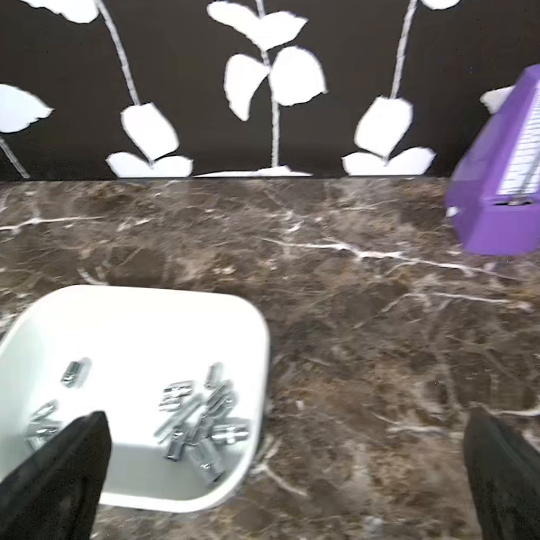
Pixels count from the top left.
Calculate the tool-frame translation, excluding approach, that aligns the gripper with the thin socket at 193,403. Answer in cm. left by 8.5 centimetres, then down by 21.6 centimetres
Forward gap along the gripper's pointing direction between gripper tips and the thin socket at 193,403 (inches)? 7.0 inches
